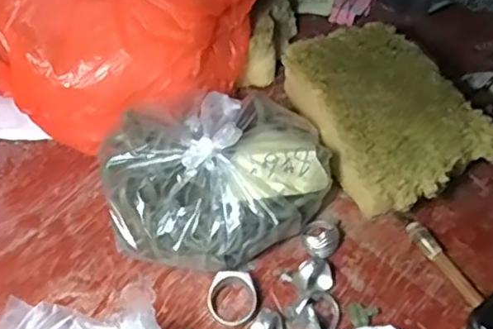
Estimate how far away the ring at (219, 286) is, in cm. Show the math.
Endpoints: (232, 270), (232, 328)
Actual size ≈ 3.1 cm
Apparent size = 328 − 270 = 58 px
Focal length ≈ 640 px
Depth = focal length × actual size / apparent size = 640 × 3.1 / 58 = 34.2 cm
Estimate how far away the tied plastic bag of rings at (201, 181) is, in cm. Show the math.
Endpoints: (100, 178), (332, 179)
Actual size ≈ 13.7 cm
Apparent size = √((332 − 100)² + (179 − 178)²) = 232 px
Depth = focal length × actual size / apparent size = 640 × 13.7 / 232 = 37.8 cm
